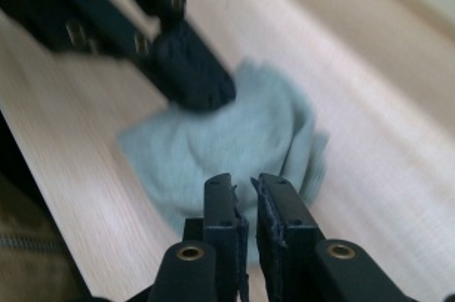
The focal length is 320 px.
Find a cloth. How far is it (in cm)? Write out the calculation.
Pixel: (251, 138)
Edge pixels: (154, 202), (312, 112)
Apparent span = √((312 − 154)² + (202 − 112)²) = 182 px
True span ≈ 7.3 cm
Depth = focal length × true span ÷ apparent span = 320 × 7.3 ÷ 182 = 12.8 cm
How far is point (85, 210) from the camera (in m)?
0.16
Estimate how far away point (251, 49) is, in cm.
17.8
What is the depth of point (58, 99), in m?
0.18
